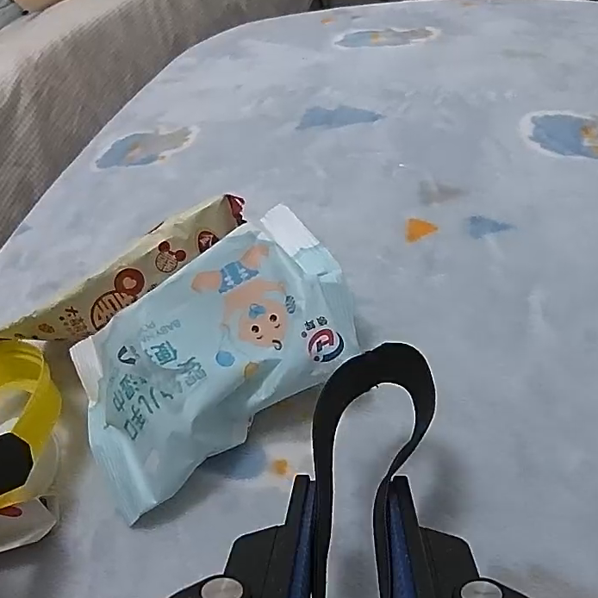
For my lab report, what is the width of the blue wipes packet at column 212, row 350? -> about 0.054 m
How far back from the lens is the blue wipes packet at column 212, row 350? -> about 0.162 m
